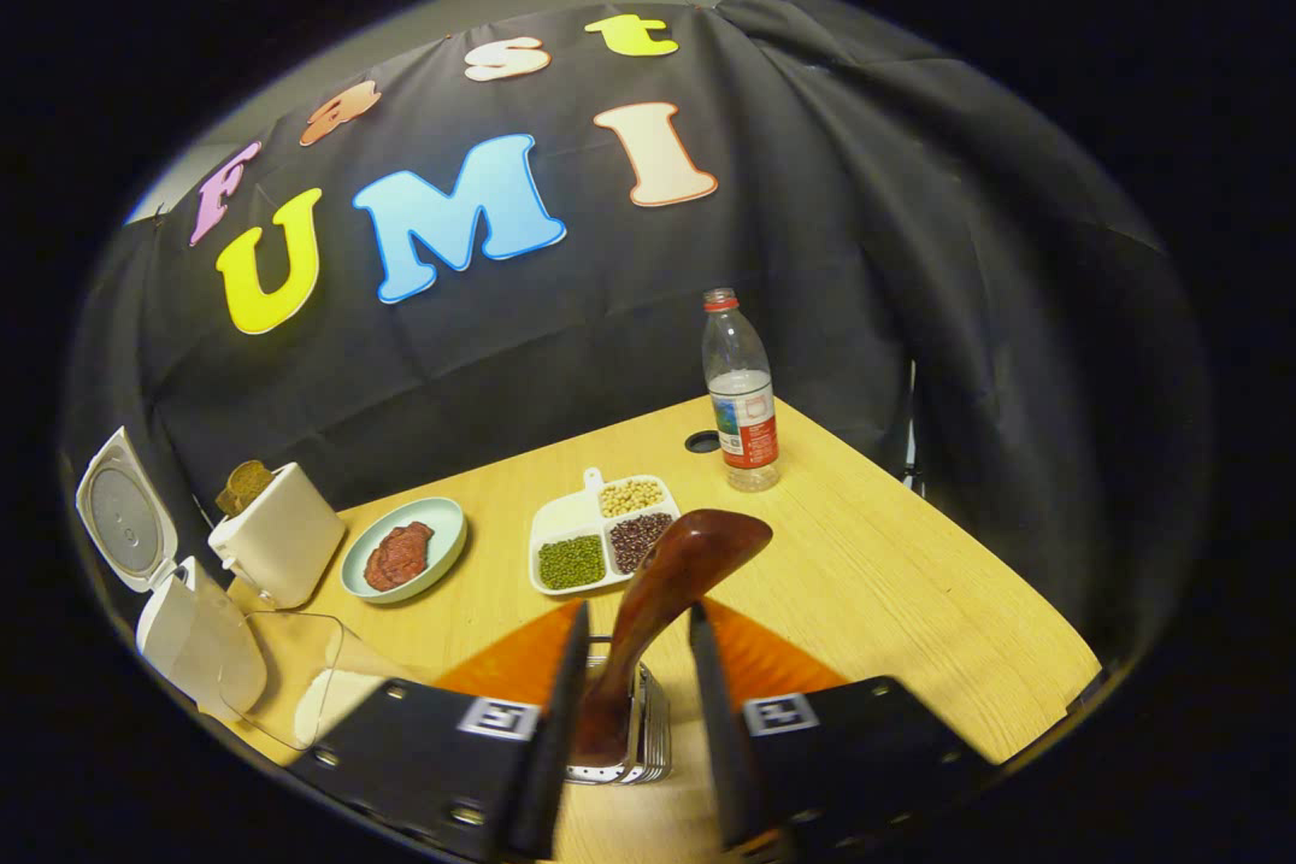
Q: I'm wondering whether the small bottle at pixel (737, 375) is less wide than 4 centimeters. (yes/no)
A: No
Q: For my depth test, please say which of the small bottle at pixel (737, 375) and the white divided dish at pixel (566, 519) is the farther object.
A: The white divided dish
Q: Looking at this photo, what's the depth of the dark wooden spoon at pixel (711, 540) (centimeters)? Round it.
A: 10 centimeters
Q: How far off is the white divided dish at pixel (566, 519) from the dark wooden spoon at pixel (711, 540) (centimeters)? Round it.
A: 32 centimeters
